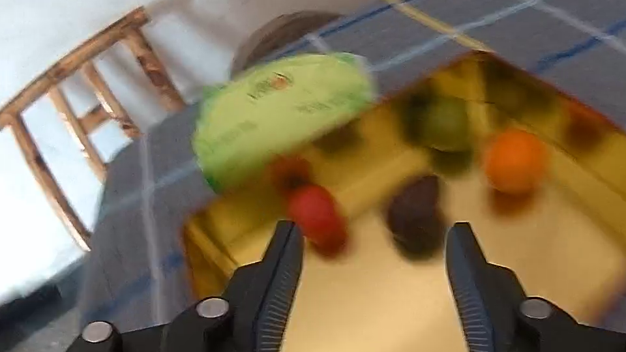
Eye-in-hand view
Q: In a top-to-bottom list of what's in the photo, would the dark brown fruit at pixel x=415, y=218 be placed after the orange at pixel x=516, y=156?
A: Yes.
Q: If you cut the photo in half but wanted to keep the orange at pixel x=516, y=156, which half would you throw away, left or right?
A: Left.
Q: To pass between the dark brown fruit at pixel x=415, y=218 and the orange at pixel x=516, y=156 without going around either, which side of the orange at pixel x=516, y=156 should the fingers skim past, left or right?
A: Left.
